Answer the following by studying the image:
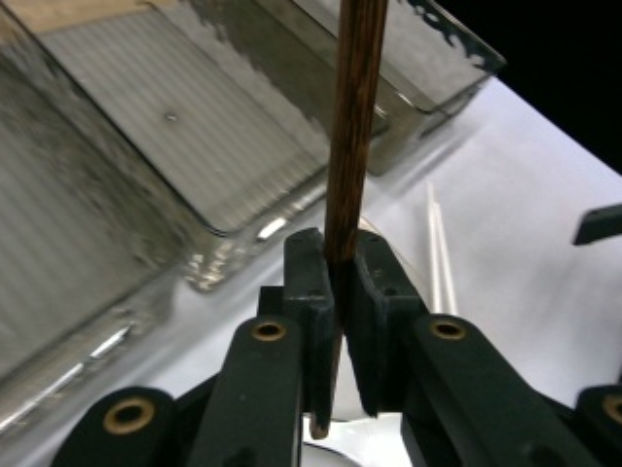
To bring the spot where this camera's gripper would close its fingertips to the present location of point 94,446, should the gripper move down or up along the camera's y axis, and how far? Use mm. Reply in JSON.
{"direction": "down", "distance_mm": 18}

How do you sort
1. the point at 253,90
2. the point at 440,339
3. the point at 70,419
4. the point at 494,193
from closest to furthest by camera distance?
the point at 440,339 < the point at 70,419 < the point at 253,90 < the point at 494,193

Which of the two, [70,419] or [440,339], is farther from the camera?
[70,419]

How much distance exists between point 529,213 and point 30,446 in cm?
41.9

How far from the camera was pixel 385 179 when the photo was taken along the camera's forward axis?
36.4 centimetres

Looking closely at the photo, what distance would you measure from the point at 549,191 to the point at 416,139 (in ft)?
0.592

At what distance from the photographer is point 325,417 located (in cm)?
8.0

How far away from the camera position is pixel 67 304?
0.228 m

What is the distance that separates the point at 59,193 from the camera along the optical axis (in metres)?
0.258

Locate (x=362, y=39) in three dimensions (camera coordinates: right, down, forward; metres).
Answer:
(0.008, -0.031, 0.068)

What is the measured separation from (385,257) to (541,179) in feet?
1.363

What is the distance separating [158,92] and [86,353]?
222 mm

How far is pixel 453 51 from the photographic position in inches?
16.02

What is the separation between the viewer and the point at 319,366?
78 millimetres

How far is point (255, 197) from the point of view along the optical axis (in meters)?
0.307

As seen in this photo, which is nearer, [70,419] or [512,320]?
[70,419]

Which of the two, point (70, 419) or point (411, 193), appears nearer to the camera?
point (70, 419)

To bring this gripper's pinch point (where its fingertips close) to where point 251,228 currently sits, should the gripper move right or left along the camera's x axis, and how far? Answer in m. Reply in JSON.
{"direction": "left", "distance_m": 0.036}

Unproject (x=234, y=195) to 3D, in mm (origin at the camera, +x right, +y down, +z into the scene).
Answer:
(-55, -27, 302)

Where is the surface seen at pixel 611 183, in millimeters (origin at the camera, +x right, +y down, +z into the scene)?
(333, -55, 476)

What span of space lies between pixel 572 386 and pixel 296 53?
32.8 cm

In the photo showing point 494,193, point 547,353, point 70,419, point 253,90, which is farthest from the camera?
point 494,193

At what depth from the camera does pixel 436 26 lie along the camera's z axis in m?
0.406

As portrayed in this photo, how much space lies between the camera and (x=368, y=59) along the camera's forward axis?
0.230ft

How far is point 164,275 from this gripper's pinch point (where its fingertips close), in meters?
0.098

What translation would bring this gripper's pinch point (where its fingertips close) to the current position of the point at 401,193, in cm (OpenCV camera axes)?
(7.1, -4.2, 24.9)

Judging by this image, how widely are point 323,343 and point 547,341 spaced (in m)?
0.319
